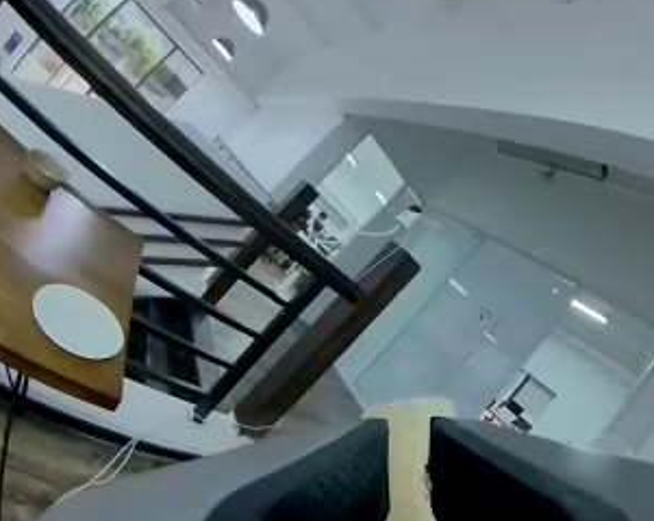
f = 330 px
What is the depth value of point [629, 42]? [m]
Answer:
1.12 m
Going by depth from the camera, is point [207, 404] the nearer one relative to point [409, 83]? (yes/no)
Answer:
yes
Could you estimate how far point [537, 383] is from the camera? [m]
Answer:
2.57 m
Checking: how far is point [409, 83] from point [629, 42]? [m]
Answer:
1.65 m
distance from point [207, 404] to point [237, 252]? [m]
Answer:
1.49 m
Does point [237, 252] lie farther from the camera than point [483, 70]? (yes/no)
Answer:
yes
